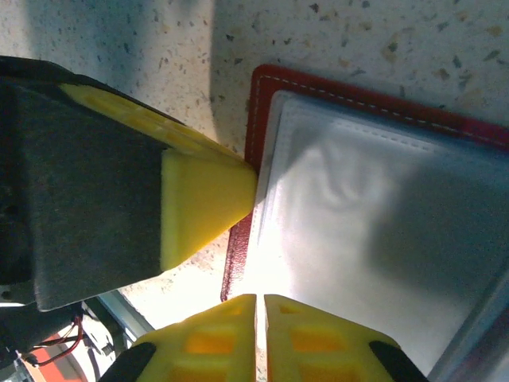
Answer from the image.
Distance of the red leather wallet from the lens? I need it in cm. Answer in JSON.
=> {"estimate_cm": 9.6}
